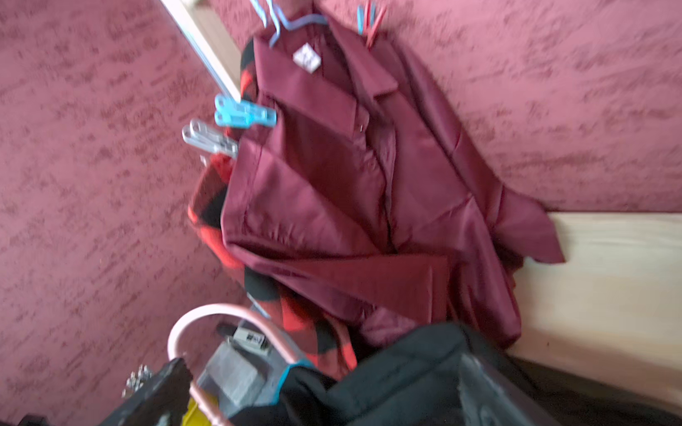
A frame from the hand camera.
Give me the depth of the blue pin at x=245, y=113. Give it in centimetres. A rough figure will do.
approx. 26 centimetres
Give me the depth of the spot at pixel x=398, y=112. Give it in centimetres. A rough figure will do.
approx. 40 centimetres
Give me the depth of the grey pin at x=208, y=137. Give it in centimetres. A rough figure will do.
approx. 25 centimetres
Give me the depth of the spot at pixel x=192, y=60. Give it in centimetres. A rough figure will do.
approx. 67 centimetres
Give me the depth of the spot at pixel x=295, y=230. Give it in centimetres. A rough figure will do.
approx. 29 centimetres
